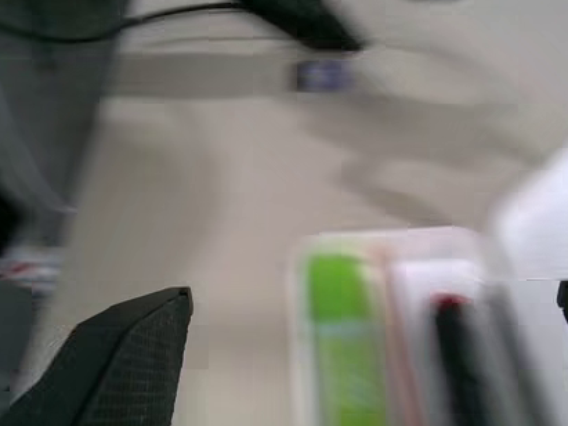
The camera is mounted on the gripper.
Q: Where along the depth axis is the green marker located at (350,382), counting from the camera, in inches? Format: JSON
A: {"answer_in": 7.9}
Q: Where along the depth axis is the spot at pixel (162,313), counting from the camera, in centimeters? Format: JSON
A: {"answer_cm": 8.7}
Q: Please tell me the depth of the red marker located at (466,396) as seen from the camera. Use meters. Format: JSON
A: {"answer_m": 0.188}
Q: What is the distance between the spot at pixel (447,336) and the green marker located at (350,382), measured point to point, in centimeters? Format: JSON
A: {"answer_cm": 4.3}
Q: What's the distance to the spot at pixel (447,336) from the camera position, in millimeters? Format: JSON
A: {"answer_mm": 207}
